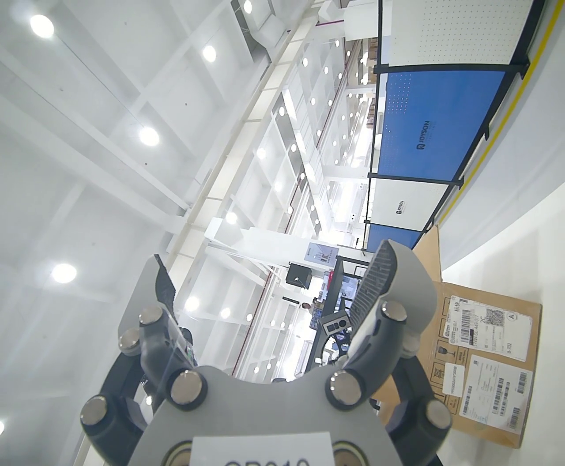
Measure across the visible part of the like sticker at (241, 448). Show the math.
Actual span ≈ 3.3 cm
Edge pixels: (192, 448), (332, 448)
Span in the image = 332 - 192 = 140 px
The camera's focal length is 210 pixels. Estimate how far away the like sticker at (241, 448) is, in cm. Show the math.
Depth = focal length × actual span / span in the image = 210 × 3.3 / 140 = 5.0 cm
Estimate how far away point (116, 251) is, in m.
3.935
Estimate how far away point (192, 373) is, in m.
0.060
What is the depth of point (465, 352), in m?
0.332
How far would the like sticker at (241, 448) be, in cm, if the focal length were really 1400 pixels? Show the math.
Depth = focal length × actual span / span in the image = 1400 × 3.3 / 140 = 33.0 cm
